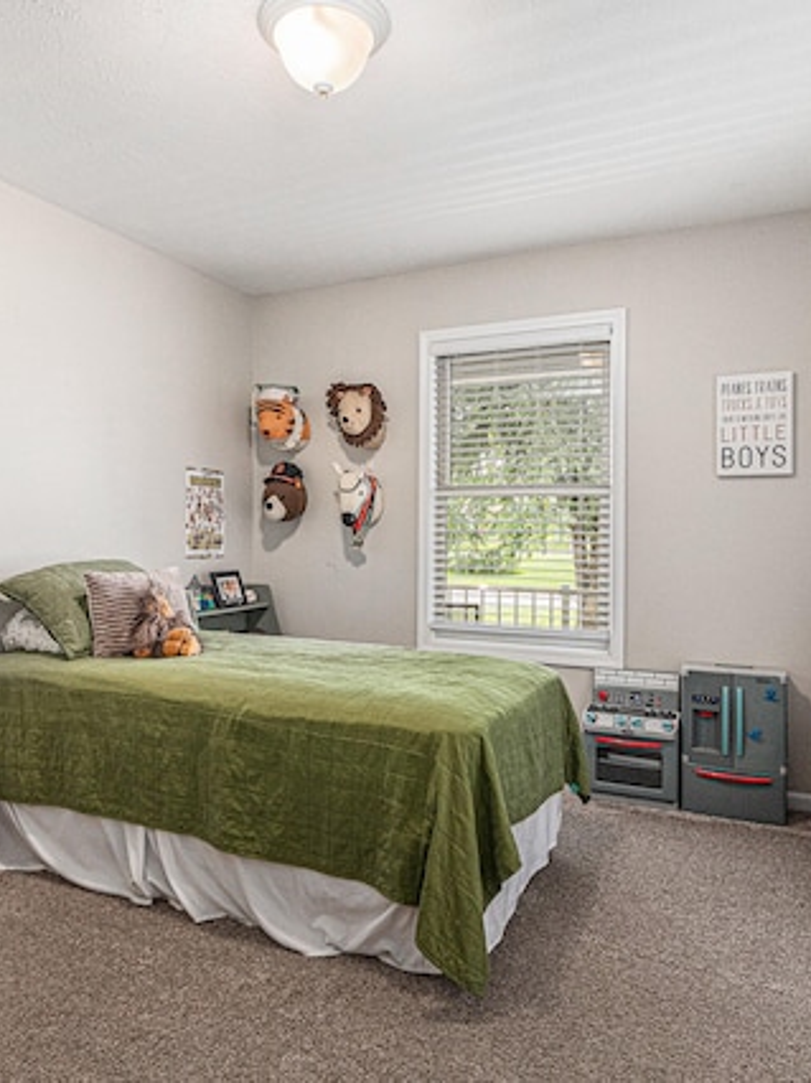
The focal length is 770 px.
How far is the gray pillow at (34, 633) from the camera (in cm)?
312.1
